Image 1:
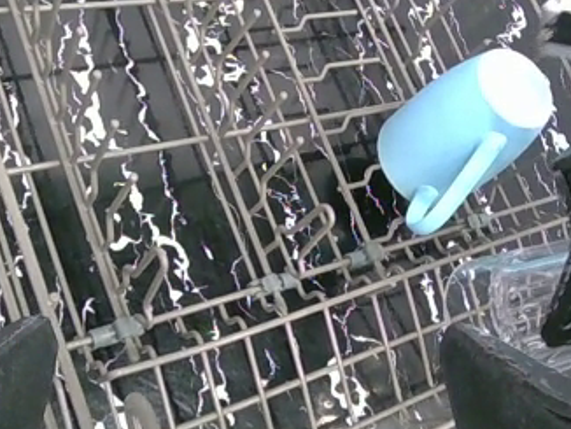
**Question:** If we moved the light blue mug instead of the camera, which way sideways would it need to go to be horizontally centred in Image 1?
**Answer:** left

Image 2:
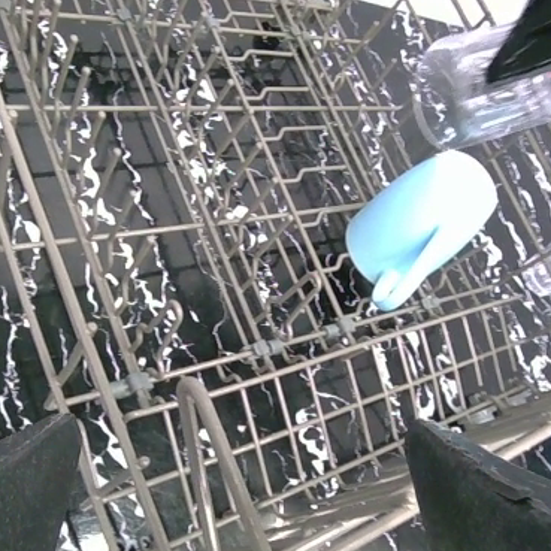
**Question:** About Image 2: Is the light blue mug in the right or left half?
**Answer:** right

